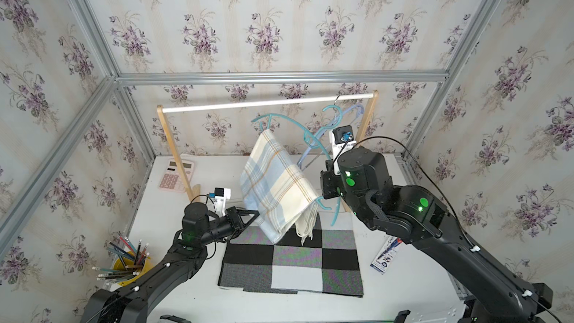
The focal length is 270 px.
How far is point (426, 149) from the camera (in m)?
1.162
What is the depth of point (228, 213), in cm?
72.3
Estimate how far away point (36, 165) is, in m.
0.662
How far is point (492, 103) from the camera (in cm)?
82.6
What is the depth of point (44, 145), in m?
0.701
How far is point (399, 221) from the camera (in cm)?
39.9
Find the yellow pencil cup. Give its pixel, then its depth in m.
(121, 260), 0.802 m
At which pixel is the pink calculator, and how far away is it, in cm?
(171, 180), 111.7 cm
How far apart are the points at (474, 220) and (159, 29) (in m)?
1.211
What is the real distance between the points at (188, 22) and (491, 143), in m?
1.021
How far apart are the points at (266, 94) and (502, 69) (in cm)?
74.9
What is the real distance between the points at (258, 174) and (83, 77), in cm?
62.0
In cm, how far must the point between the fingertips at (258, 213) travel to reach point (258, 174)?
11.7
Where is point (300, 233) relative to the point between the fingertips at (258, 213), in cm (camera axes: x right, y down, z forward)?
12.7, 5.6, -1.6
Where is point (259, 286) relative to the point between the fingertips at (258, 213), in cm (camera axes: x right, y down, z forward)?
0.1, 23.7, 4.8
